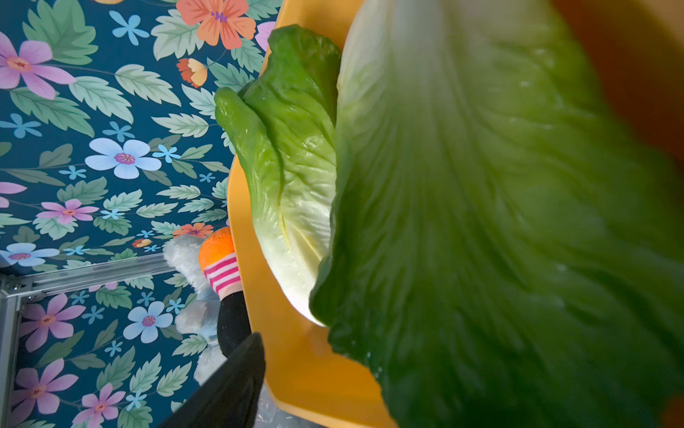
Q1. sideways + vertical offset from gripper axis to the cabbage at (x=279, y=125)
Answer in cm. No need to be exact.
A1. In gripper coordinates, pointing the fingers straight at the cabbage at (x=279, y=125) calls for a shift of 5 cm to the left and 7 cm up.

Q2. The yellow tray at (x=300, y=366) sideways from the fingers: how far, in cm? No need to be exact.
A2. The lateral shift required before the jaws line up with the yellow tray at (x=300, y=366) is 6 cm to the left.

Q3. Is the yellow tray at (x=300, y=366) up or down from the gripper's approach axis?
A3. In the gripper frame, the vertical direction toward the yellow tray at (x=300, y=366) is down.

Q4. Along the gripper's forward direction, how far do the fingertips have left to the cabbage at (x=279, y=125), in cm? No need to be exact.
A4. The forward offset of the cabbage at (x=279, y=125) from the gripper's fingertips along the gripper's axis is 9 cm.

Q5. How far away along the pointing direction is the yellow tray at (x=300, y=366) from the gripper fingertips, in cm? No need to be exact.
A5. Only counting the approach direction, the yellow tray at (x=300, y=366) is forward of the fingertip plane by 10 cm.

